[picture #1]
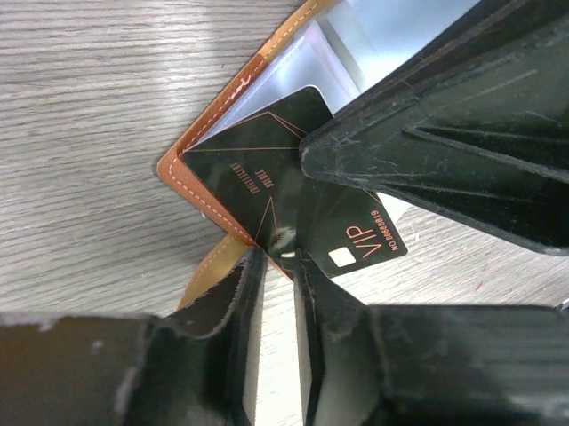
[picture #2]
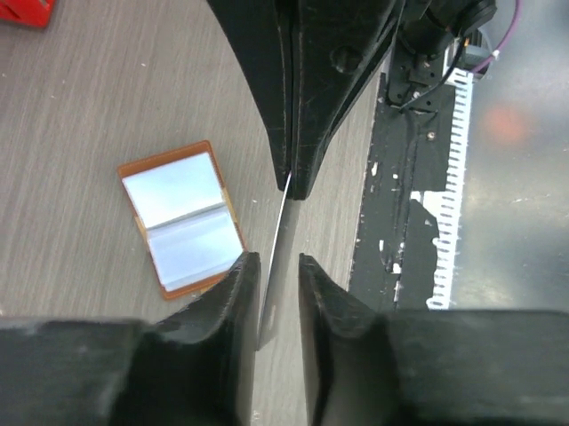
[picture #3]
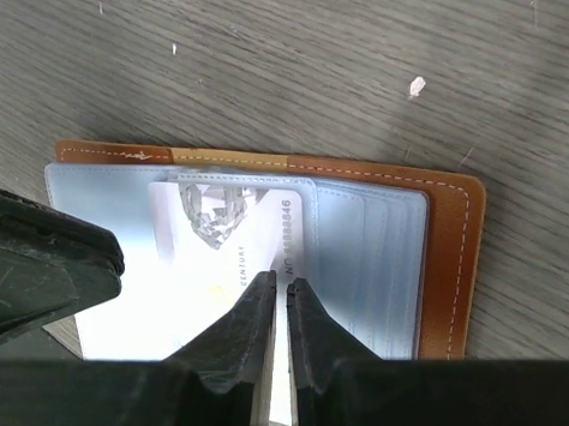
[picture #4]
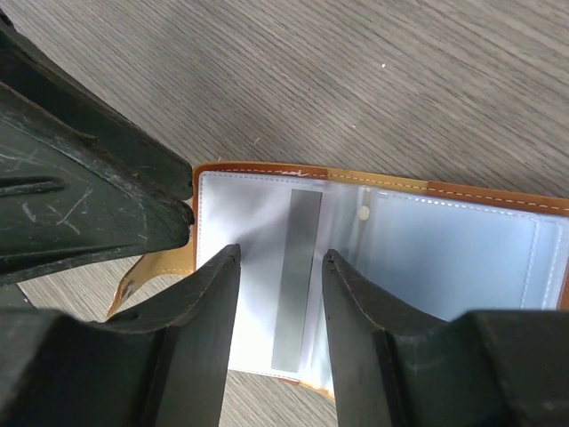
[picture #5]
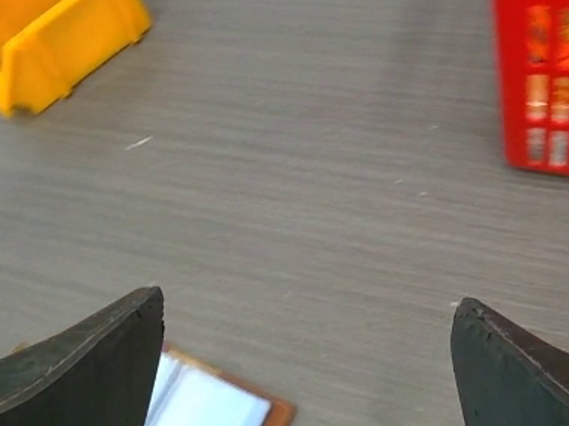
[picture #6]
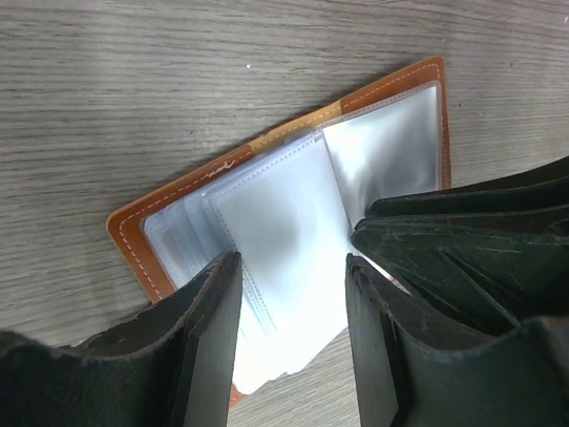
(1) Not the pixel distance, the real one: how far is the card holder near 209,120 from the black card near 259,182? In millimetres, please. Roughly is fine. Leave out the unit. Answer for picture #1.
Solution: 29
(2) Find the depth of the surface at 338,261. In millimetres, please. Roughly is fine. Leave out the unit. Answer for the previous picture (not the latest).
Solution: 411
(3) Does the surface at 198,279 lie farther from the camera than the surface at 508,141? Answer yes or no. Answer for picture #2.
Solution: no
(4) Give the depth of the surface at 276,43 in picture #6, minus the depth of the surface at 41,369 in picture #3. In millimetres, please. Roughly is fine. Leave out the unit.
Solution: 120
